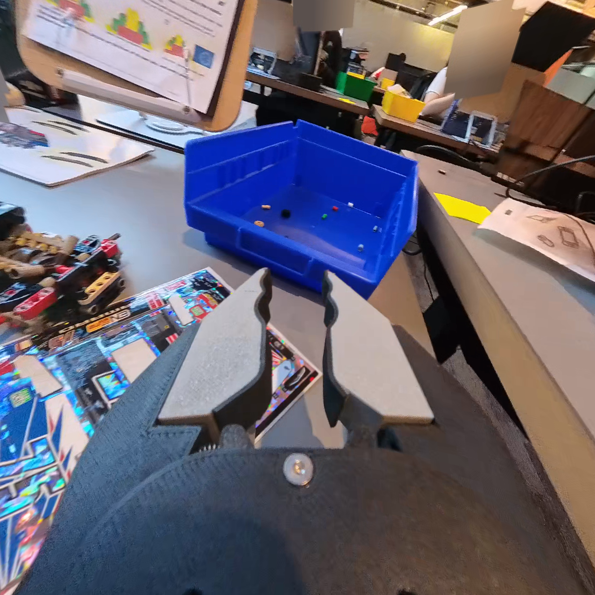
Input: Taking 7 cm as the threshold, is the sticker sheet at (96, 370) beyond it from the camera? Reply YES or NO.
Output: YES.
Input: Tell me the distance from the viewpoint to the point at (504, 268). (Unit: centimetres) Roughly is fine. Leave out the unit.
Output: 23
Input: What is the depth value of the point at (92, 280), in centimetres? Roughly is fine. Leave out the unit.
Output: 20
Input: distance camera the point at (206, 400)
(Unit: centimetres) Roughly is fine. Leave out the unit.
Output: 7
